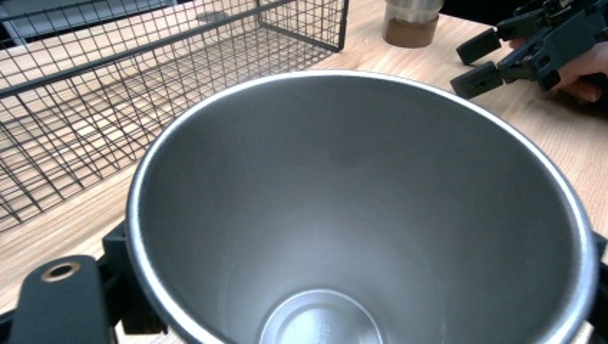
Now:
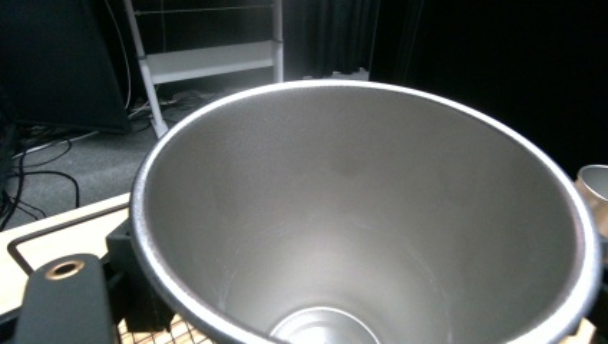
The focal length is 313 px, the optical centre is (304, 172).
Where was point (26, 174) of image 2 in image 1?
out of view
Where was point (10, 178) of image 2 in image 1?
out of view
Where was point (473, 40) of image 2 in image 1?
out of view
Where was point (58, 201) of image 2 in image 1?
out of view
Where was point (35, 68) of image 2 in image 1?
out of view
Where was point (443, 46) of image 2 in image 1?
out of view
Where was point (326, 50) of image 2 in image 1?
out of view
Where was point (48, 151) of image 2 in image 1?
out of view
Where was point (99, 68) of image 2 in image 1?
out of view
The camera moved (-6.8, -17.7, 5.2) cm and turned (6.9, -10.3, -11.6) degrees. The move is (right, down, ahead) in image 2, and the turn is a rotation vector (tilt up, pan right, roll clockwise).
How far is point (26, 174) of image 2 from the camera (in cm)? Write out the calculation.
Same point in image 1: out of view, so can't triangulate
Depth: about 135.2 cm
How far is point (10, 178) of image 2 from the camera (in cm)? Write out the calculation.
Same point in image 1: out of view, so can't triangulate
Depth: about 131.3 cm
